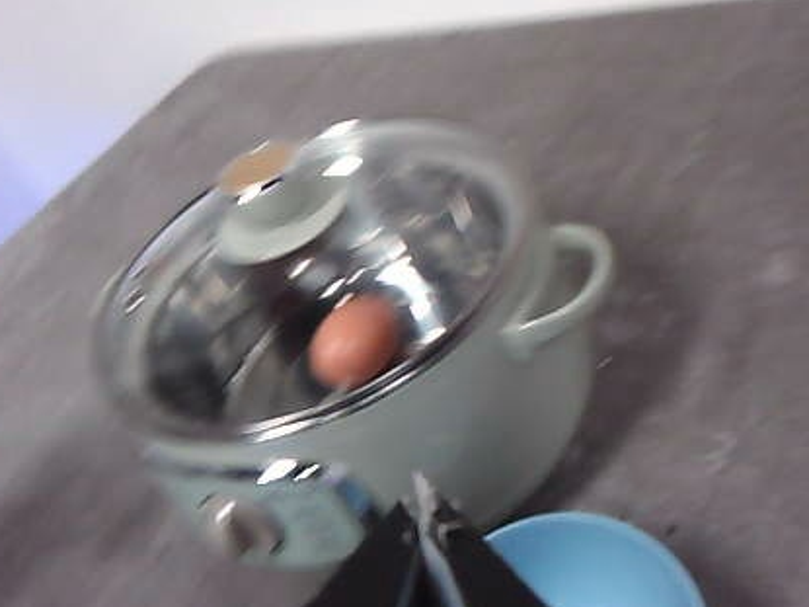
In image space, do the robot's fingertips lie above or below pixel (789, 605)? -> In the camera image, the robot's fingertips are above pixel (789, 605).
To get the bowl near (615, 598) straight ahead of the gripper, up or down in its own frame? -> It's down.
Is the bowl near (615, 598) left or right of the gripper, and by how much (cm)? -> Roughly 8.4 centimetres right.
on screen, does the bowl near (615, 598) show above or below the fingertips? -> The bowl near (615, 598) appears below the fingertips in the photo.
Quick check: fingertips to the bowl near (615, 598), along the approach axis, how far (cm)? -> Approximately 20.5 centimetres.
